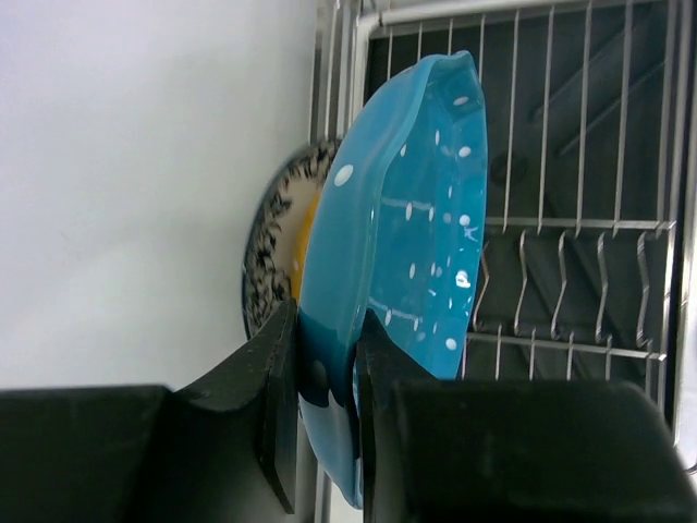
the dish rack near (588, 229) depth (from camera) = 0.396 m
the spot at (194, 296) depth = 0.359 m
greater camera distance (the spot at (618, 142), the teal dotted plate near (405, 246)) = The spot at (618, 142)
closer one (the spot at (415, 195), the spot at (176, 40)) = The spot at (415, 195)
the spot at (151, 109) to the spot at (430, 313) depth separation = 0.066 m
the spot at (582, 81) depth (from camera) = 0.388 m
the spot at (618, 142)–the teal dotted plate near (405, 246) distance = 0.291 m
